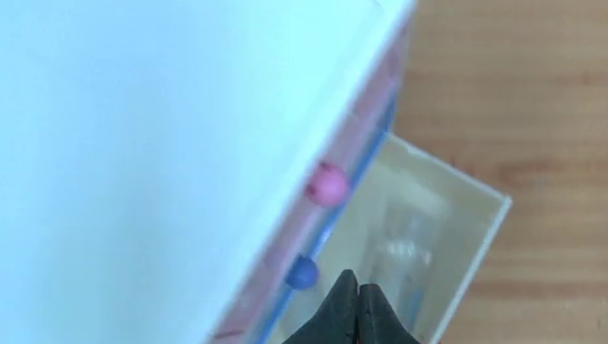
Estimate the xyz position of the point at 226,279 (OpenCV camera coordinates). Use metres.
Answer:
(-0.027, 0.039, 0.204)

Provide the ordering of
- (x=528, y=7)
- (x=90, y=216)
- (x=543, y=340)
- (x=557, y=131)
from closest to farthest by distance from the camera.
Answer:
(x=90, y=216) → (x=543, y=340) → (x=557, y=131) → (x=528, y=7)

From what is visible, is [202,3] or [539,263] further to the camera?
[539,263]

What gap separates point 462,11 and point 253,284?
351mm

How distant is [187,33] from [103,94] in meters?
0.04

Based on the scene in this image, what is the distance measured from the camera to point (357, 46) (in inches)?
8.66

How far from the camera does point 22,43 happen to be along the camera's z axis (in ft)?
0.77

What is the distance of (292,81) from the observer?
0.720 feet

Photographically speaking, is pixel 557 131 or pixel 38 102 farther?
pixel 557 131

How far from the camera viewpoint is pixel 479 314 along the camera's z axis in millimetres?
416

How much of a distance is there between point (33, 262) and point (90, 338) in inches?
1.39

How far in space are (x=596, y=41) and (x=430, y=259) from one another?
23.5 cm

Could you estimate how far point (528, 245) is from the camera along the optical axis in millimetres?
426

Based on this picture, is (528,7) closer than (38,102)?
No

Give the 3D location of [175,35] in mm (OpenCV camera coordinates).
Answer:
(-48, -52, 229)

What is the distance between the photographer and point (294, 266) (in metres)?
0.31

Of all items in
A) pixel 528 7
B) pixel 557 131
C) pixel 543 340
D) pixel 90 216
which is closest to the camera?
pixel 90 216

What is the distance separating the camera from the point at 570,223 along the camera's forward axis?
0.43 m

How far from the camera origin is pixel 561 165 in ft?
1.44

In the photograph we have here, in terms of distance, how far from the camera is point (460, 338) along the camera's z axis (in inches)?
16.27

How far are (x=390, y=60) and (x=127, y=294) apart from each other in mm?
141

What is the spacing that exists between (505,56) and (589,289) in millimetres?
202

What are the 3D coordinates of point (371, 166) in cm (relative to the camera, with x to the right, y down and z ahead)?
(5.5, -0.4, 44.9)
